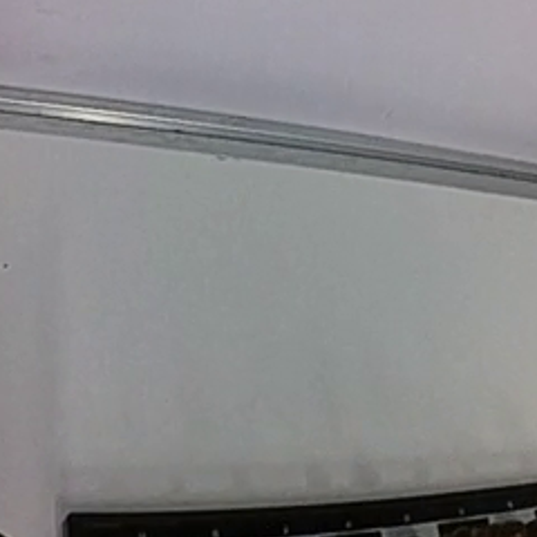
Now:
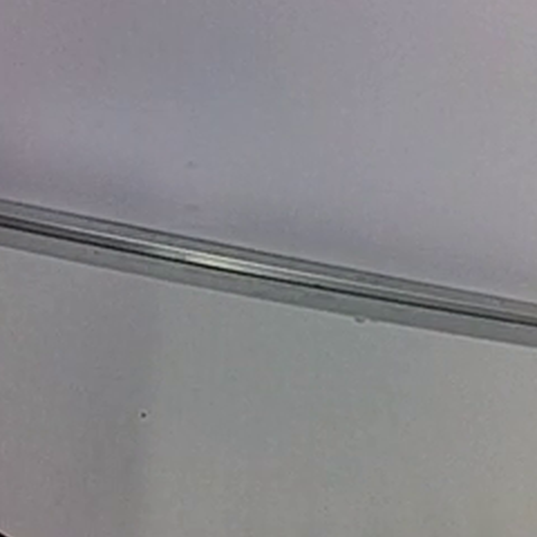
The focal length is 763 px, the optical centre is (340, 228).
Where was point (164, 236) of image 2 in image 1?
[22, 91]
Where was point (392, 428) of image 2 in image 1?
[263, 264]
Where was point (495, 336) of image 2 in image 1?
[363, 172]
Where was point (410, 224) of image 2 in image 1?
[269, 61]
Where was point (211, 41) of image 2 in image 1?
out of view
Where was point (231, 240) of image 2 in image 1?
[89, 91]
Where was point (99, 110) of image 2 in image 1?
out of view
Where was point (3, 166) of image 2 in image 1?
out of view
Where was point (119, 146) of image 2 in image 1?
out of view
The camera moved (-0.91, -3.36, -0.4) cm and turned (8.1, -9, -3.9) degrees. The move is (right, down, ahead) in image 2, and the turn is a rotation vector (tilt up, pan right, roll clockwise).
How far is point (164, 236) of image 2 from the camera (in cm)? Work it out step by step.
Same point in image 1: (22, 91)
Lens distortion: too large to triangulate
Estimated depth ≈ 45.2 cm
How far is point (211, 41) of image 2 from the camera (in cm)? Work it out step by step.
Same point in image 1: out of view, so can't triangulate
Estimated depth ≈ 35.5 cm
